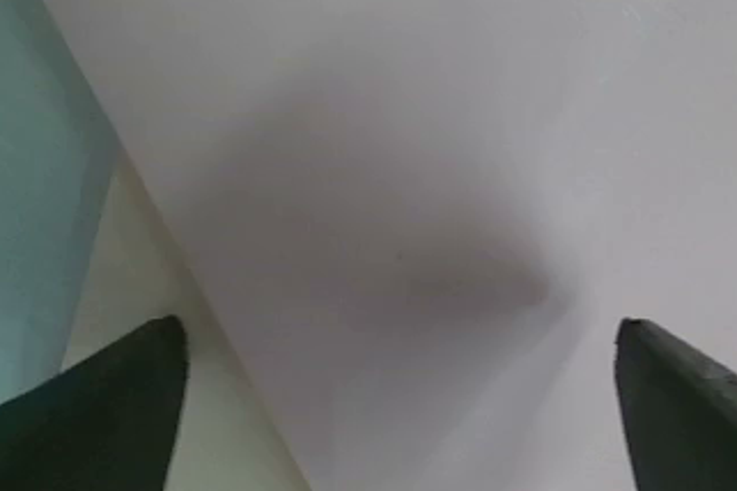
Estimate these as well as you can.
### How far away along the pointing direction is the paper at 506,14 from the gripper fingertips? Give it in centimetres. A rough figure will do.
4 centimeters

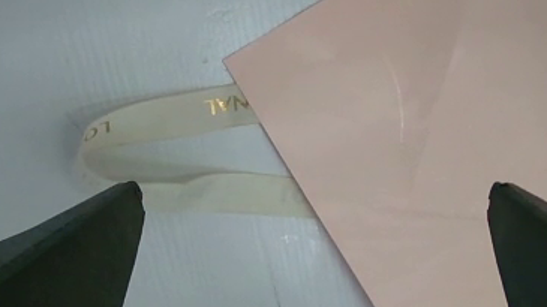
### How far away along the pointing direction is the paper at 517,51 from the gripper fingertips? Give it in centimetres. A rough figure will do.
21 centimeters

